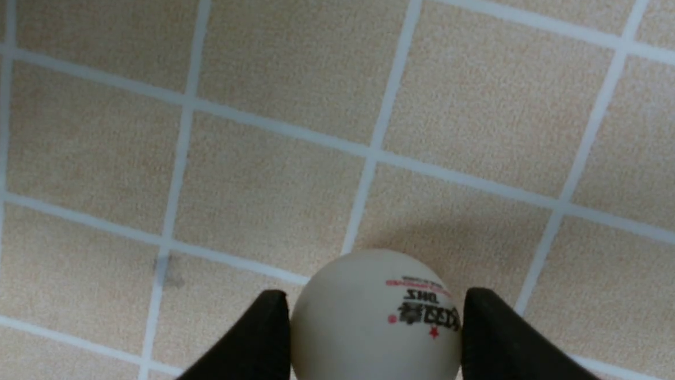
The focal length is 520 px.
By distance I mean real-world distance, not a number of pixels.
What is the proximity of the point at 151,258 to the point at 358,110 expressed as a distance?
2.80 inches

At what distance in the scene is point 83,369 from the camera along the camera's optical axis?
161 mm

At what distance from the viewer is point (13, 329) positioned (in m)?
0.160

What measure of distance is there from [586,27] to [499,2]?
0.067 feet

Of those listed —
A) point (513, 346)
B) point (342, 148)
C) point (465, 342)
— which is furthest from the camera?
point (342, 148)

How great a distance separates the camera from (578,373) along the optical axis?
7.8 cm

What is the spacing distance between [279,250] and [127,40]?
65 millimetres

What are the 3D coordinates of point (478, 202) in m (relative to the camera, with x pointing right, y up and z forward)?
(0.036, -0.003, 0.131)

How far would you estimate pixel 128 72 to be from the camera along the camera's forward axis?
5.28 inches

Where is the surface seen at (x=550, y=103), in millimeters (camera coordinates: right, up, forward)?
(51, 21, 122)

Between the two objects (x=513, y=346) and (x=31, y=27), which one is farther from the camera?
(x=31, y=27)

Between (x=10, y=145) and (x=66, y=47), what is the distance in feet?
0.106

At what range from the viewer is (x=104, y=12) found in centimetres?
13.1

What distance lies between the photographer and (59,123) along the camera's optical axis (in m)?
0.140

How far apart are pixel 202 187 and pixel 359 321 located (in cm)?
6.0

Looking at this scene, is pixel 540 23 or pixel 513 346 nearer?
pixel 513 346

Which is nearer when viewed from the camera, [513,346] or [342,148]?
[513,346]

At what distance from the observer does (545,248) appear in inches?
5.18

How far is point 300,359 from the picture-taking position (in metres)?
0.114

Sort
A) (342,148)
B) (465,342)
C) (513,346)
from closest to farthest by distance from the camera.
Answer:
(513,346) → (465,342) → (342,148)

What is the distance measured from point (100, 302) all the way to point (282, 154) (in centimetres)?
7.1

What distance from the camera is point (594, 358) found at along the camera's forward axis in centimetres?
13.8

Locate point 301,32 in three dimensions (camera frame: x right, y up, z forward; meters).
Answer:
(-0.008, 0.038, 0.126)
